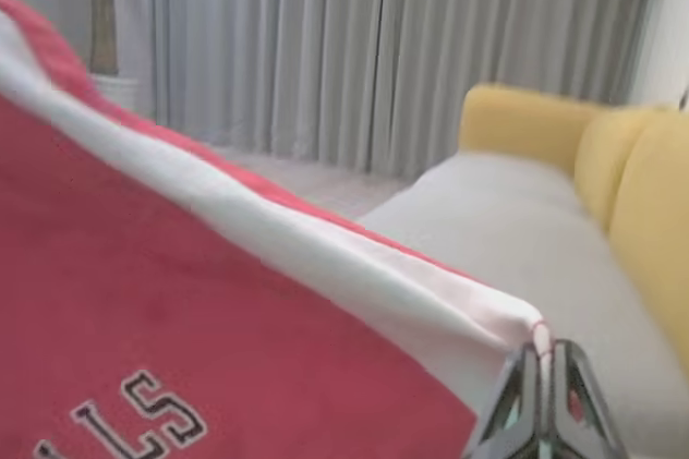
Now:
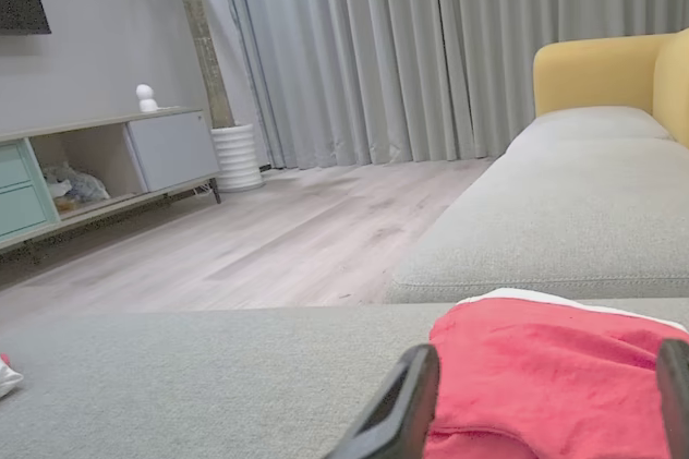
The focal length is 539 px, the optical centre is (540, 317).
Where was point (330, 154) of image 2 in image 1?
[226, 132]
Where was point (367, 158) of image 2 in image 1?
[267, 147]
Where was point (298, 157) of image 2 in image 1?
[187, 127]
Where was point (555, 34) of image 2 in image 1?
[494, 66]
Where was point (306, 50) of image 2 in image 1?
[224, 17]
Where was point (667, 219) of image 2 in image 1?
[566, 322]
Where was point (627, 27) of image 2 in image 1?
[564, 88]
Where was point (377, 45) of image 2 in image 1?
[305, 34]
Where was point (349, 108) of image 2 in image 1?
[258, 90]
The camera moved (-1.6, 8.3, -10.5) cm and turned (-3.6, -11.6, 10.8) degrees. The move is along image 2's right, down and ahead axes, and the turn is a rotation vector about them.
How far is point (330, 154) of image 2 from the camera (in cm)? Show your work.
Same point in image 1: (226, 132)
Lens distortion: small
With the camera's turn undone = (226, 132) rotated by (3.6, 11.6, -10.8) degrees = (325, 161)
Shift in y = 161 - 154 = 7 px, too small to triangulate
Depth ≈ 379.0 cm
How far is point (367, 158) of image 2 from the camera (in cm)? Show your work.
Same point in image 1: (267, 147)
Lens distortion: small
With the camera's turn undone = (267, 147) rotated by (3.6, 11.6, -10.8) degrees = (361, 166)
Shift in y = 166 - 158 = 8 px, too small to triangulate
Depth ≈ 378.9 cm
